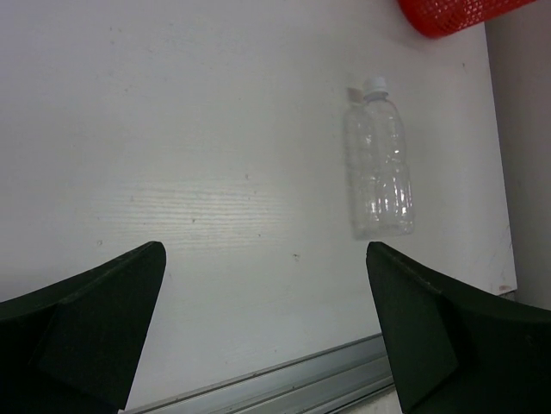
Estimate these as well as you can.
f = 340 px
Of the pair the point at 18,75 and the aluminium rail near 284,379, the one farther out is the aluminium rail near 284,379.
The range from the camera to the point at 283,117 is 40.2cm.
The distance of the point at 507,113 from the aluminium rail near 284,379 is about 74.7cm.
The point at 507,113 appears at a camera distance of 74.3cm.
